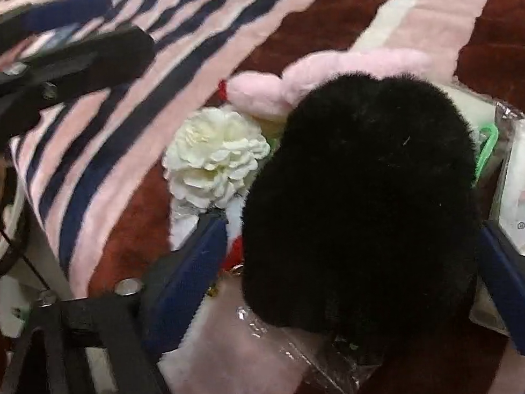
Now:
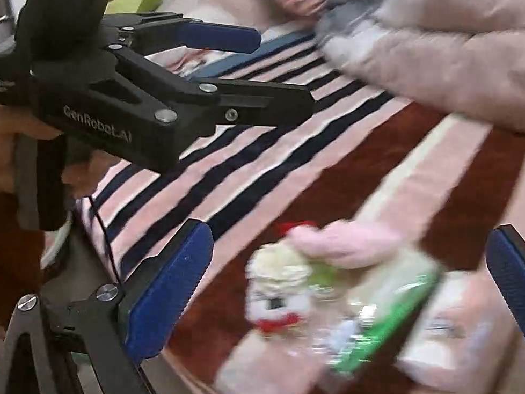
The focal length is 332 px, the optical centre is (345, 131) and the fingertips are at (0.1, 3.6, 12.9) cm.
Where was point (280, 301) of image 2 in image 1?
[221, 214]
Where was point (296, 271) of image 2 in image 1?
[241, 149]
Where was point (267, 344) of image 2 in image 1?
[213, 303]
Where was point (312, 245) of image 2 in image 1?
[264, 97]
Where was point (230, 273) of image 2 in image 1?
[152, 184]
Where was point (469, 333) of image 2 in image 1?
out of view
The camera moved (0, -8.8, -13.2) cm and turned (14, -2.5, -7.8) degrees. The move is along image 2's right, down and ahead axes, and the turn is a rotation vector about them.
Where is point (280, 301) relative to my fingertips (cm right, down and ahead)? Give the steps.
In image 1: (221, 214)
Lens distortion: noticeable, but triangulation still works here
Without the rotation = (221, 214) rotated by (-14, 2.5, 7.8) degrees = (210, 286)
Shift in x = 210 − 280 = -70 px
Pixels from centre = 210 − 345 = -135 px
Depth = (focal length × move right − pixels from centre × move ahead) / shift = (332 × 0 − (-135) × (-13.2)) / (-70) = (0 − 1782) / (-70) = -1782 / (-70) = 25.5 cm
Right of the camera ≈ -5.6 cm
Down from the camera ≈ 14.6 cm
Offset = (right, down, depth) − fingertips = (-5.6, 14.6, 25.5) − (0.1, 3.6, 12.9) = (-5.7, 11.0, 12.6) cm
If I closed now, would that point be between the fingertips? no
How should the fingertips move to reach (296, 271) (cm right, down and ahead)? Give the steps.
In image 1: (241, 149)
Lens distortion: too large to triangulate
Depth by eye ≈ 27.4 cm
Right of the camera ≈ -4.4 cm
Down from the camera ≈ 12.5 cm
Offset = (right, down, depth) − fingertips = (-4.4, 12.5, 27.4) − (0.1, 3.6, 12.9) = (-4.5, 8.9, 14.5) cm
If I closed now, would that point be between the fingertips? no
